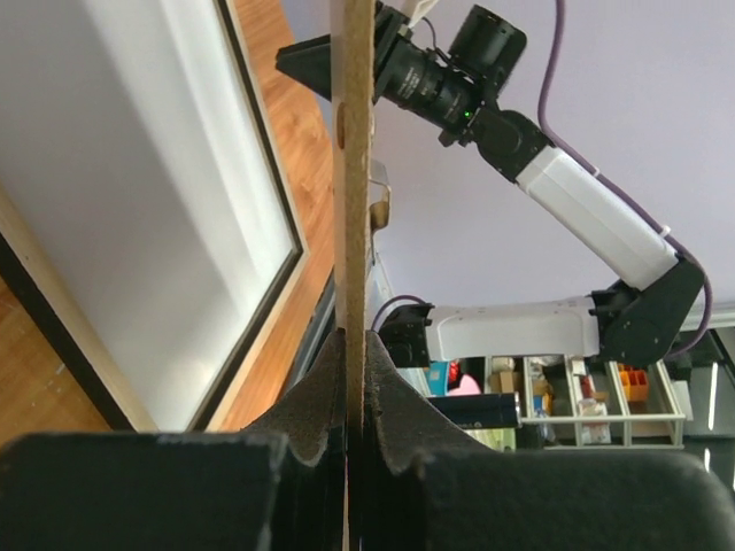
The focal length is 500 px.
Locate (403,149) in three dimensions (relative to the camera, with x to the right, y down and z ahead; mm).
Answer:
(59, -208, 823)

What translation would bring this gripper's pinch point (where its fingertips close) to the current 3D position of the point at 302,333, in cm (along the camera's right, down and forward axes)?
(-7.8, 5.4, 47.8)

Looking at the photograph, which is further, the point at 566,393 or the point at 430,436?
the point at 566,393

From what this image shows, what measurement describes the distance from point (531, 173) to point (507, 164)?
27 mm

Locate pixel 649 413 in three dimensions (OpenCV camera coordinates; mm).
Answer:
(2376, 1168, 4178)

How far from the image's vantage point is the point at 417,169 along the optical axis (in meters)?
0.84

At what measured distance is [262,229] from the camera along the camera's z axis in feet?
1.76

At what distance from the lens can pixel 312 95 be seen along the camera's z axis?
0.76m

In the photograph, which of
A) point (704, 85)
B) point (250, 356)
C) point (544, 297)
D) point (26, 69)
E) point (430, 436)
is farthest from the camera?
point (544, 297)

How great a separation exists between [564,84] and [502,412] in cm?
59.4

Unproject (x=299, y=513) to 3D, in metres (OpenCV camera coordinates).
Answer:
(-0.006, 0.020, 0.041)

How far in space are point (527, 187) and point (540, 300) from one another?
0.47 metres

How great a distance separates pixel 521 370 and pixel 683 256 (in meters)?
4.01

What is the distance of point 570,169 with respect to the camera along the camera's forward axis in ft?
1.68

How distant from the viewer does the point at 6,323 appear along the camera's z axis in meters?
0.28

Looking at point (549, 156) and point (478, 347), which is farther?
point (478, 347)

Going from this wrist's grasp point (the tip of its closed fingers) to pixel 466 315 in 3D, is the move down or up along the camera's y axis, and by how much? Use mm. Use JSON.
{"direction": "down", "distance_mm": 30}

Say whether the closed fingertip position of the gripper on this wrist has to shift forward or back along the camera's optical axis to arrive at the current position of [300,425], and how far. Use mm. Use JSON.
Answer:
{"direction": "back", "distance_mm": 70}

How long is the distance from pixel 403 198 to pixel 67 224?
0.64 metres

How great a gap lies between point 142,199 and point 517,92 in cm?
57.8

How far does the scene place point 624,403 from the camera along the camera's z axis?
4.18m

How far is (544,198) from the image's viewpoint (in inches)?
20.85

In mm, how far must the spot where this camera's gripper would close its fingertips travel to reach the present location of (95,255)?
243

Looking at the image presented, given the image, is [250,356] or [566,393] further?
[566,393]

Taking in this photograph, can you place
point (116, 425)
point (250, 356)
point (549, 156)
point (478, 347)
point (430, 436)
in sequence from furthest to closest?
point (478, 347)
point (549, 156)
point (250, 356)
point (116, 425)
point (430, 436)

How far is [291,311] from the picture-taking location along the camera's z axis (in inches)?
23.78

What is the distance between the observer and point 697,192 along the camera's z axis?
2.515 feet
